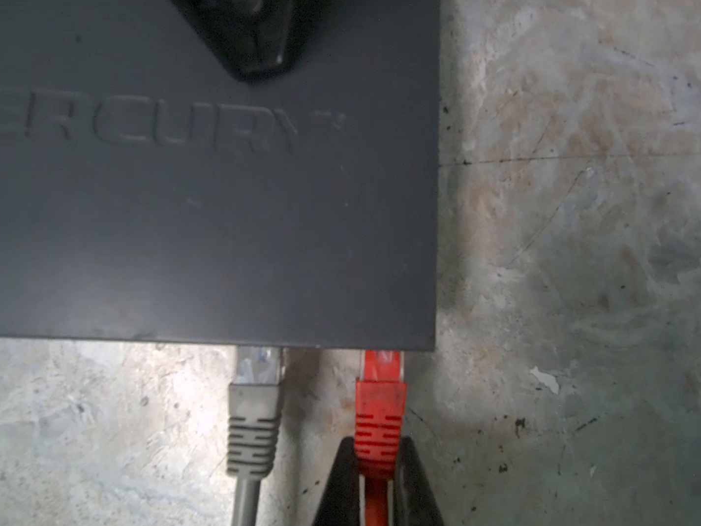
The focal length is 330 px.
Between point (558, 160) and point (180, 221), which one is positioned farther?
point (558, 160)

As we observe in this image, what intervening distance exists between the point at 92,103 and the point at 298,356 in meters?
0.084

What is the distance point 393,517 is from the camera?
74 mm

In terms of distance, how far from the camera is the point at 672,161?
4.45 inches

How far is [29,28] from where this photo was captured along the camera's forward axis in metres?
0.092

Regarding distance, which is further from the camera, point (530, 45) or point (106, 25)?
point (530, 45)

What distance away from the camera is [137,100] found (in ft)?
0.296

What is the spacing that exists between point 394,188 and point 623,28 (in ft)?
0.374

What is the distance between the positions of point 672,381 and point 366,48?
5.63 inches

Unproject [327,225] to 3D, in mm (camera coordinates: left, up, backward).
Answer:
(5, 9, -87)

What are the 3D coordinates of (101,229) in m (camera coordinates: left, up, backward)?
(0.061, 0.008, -0.087)

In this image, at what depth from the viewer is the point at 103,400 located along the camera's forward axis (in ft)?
0.353

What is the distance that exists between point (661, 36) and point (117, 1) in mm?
180

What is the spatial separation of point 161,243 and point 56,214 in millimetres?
26

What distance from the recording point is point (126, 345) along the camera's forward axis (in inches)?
4.28

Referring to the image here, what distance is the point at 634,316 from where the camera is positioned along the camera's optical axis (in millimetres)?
109

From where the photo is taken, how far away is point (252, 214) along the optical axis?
0.287 feet

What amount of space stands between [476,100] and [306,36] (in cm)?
6.1

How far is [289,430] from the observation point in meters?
0.106

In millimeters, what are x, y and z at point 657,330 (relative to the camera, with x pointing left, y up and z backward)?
(-108, -22, -108)
